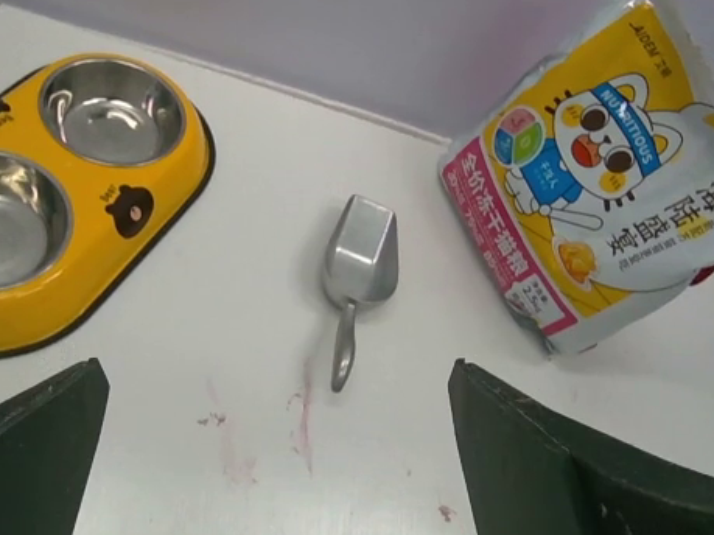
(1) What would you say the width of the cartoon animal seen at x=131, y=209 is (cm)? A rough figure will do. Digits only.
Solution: 4
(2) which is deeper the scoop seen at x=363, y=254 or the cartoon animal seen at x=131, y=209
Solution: scoop
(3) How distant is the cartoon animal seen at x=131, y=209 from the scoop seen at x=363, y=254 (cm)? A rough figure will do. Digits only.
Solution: 24
